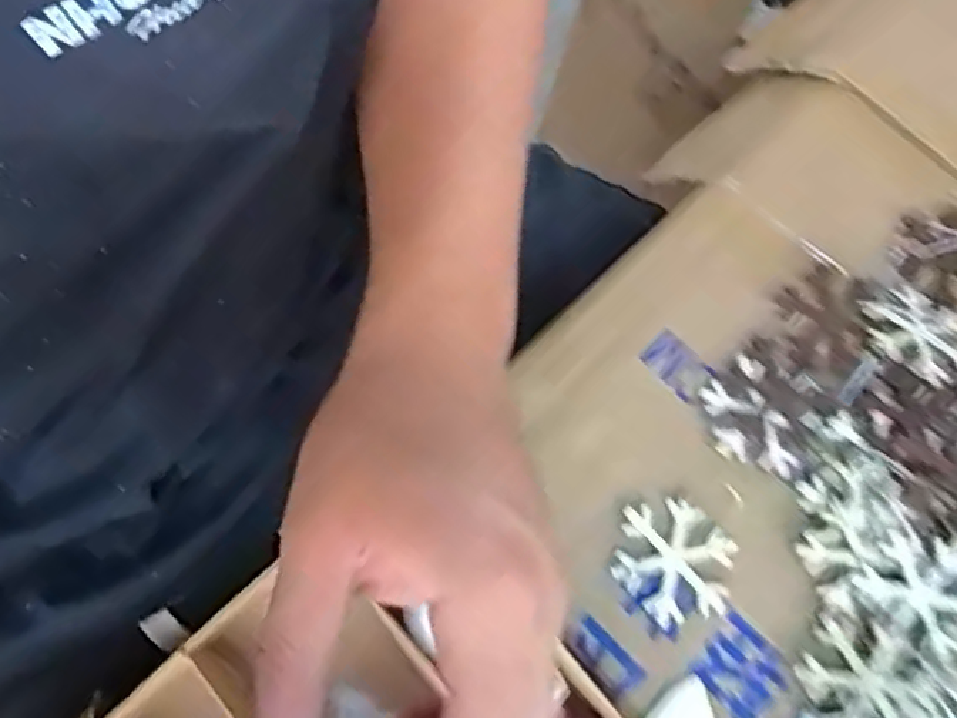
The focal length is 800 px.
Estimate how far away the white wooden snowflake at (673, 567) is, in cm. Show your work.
Edge pixels: (673, 494), (673, 639)
Physical size ≈ 6.7 cm
Apparent size = 639 - 494 = 145 px
Distance = focal length × physical size / apparent size = 800 × 6.7 / 145 = 37.0 cm
